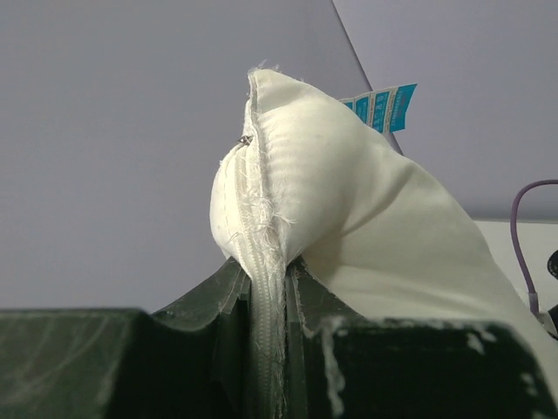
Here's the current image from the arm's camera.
Query: Is distance camera to the surface at (230, 58) smaller than 1 metre?
Result: yes
Query: How much deeper does the surface at (445, 160) sit in the image than the surface at (99, 69)? Roughly is fine. Answer in a sentence.
Result: The extra depth of the surface at (445, 160) over the surface at (99, 69) is 0.44 metres.
Query: Measured from the camera, is the surface at (158, 57) farther than the surface at (38, 27)?
Result: yes
Query: depth of the surface at (13, 289)
Roughly is fine. Answer in a sentence.
Result: The z-distance from the camera to the surface at (13, 289) is 0.49 metres.
